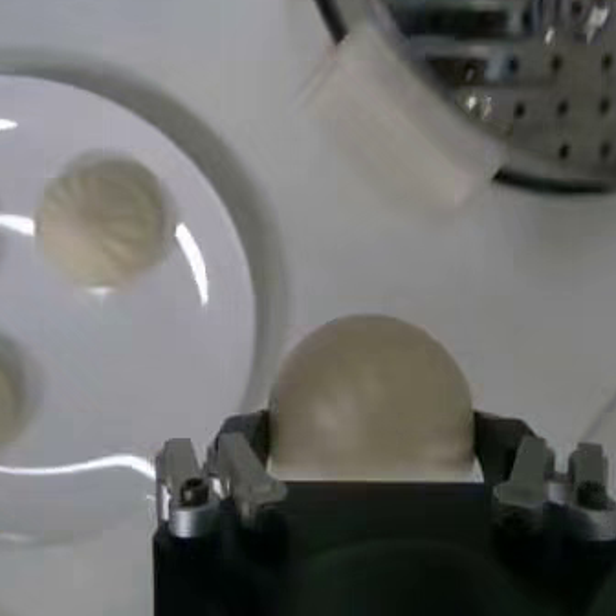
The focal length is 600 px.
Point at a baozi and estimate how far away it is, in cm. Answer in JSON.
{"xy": [367, 398], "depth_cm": 22.0}
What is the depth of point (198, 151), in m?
0.43
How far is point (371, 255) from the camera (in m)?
0.46
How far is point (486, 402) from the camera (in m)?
0.49
